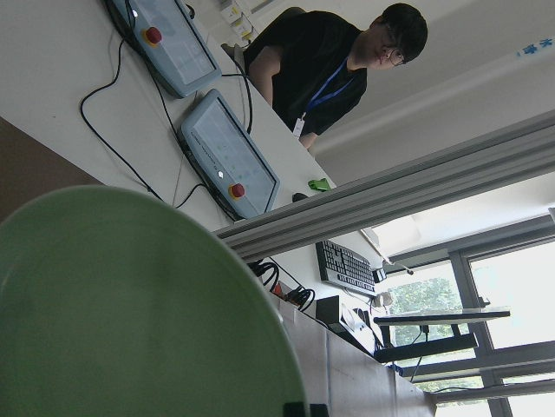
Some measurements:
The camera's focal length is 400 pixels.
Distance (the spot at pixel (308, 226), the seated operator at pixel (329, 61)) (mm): 1122
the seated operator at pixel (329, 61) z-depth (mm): 1463
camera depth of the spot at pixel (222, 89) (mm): 1014
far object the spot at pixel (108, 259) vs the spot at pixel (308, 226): spot at pixel (308, 226)
